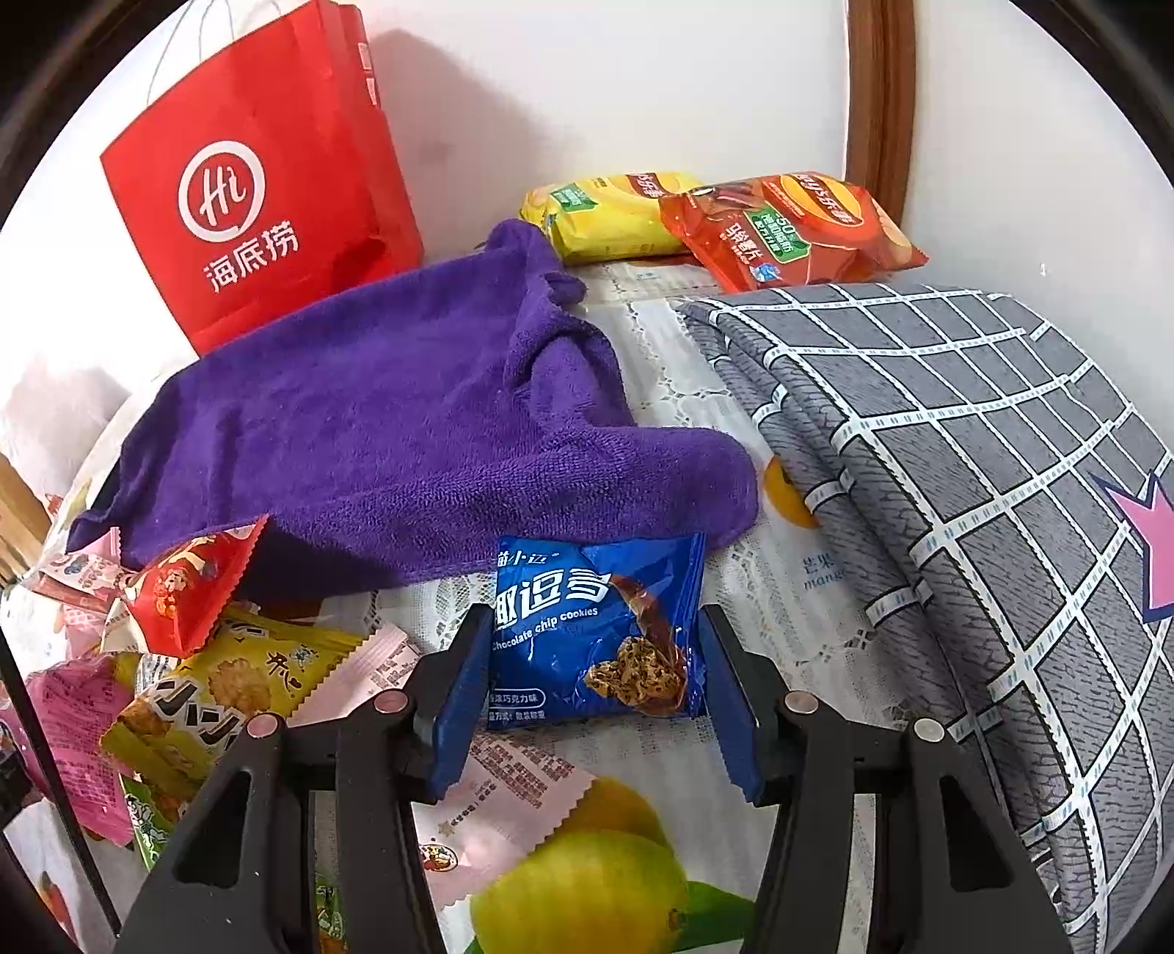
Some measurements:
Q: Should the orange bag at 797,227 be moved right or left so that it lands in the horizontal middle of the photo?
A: left
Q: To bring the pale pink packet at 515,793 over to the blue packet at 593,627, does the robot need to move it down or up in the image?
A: up
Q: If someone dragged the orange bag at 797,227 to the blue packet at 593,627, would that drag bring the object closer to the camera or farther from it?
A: closer
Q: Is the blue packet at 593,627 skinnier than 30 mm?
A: no
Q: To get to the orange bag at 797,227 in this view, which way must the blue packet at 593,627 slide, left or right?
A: right
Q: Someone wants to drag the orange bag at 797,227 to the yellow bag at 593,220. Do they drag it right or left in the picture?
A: left
